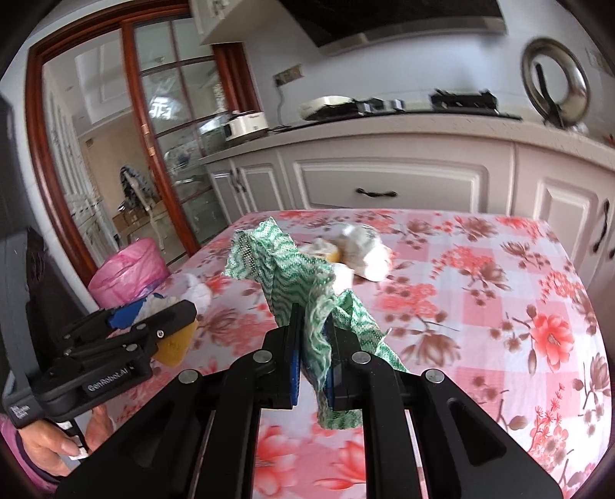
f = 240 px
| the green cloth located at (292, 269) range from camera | 12 cm. |
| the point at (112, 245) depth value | 231 cm. |
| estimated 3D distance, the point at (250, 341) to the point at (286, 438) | 13 cm. |
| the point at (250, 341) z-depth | 27 cm. |
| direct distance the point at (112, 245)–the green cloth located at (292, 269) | 339 cm. |
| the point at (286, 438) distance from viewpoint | 16 cm. |
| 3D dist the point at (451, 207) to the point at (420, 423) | 54 cm. |
